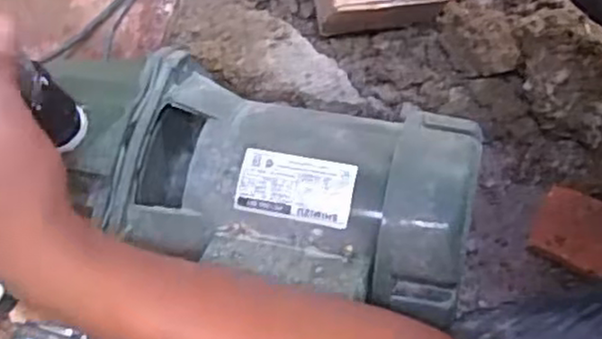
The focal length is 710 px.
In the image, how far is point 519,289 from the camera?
80.0cm

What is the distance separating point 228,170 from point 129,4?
17.17 inches

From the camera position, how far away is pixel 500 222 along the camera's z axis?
0.82 meters

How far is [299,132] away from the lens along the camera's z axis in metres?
0.49

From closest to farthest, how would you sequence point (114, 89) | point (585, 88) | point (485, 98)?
point (114, 89) < point (585, 88) < point (485, 98)

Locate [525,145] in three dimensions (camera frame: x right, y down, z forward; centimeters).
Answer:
(27.2, -2.9, 84.5)

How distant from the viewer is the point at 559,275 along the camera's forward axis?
80.7 centimetres

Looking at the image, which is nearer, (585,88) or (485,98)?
(585,88)

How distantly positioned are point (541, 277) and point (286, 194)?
45.3cm

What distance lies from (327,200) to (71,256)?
0.573 ft

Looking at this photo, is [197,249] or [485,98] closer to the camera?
[197,249]

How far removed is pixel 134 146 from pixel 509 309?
0.27 metres

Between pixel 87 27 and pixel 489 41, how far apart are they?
47.2cm

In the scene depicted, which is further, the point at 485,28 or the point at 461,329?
the point at 485,28

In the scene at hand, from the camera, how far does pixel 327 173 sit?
467mm

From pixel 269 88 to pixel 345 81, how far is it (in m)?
0.09

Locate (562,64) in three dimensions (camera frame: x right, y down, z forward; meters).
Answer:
(0.295, -0.118, 0.778)

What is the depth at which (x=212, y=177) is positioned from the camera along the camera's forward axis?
1.576ft

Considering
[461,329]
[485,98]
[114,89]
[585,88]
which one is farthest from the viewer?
[485,98]

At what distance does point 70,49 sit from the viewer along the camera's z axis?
31.77 inches

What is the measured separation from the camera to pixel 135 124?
1.585ft

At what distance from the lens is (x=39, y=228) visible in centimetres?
34.1

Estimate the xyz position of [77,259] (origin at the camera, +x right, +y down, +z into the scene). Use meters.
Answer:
(-0.107, 0.043, 0.345)
